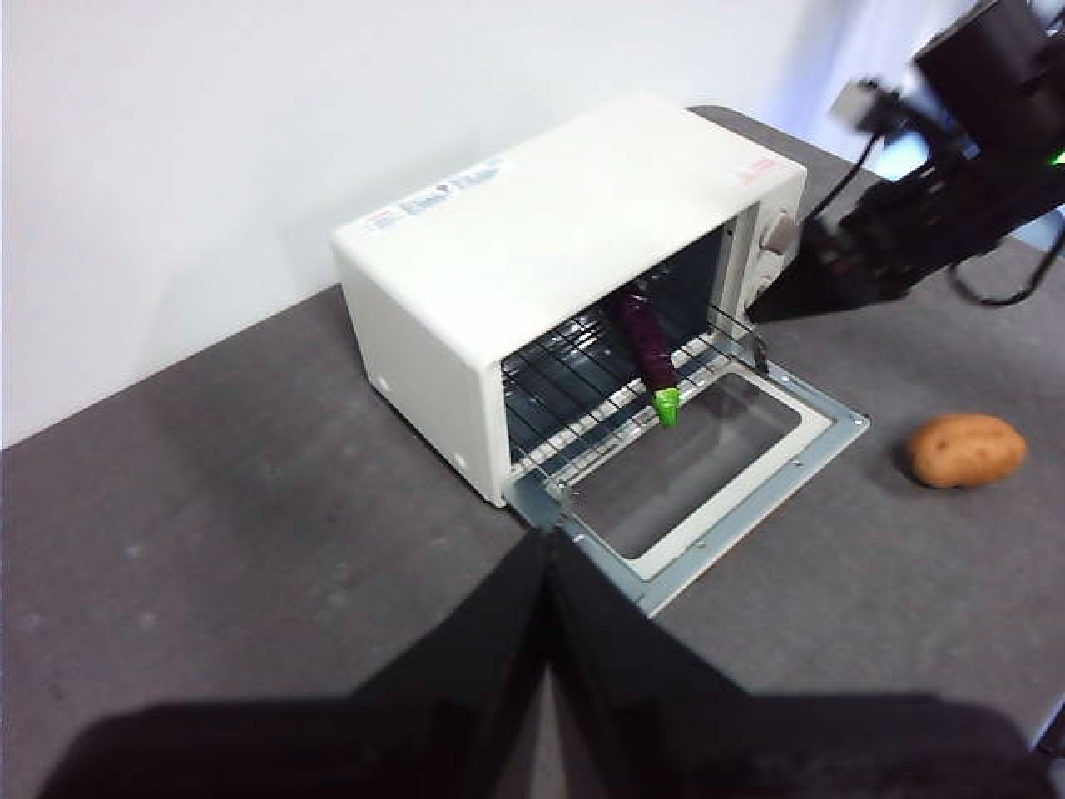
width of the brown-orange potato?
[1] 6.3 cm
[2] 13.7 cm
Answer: [1] 6.3 cm
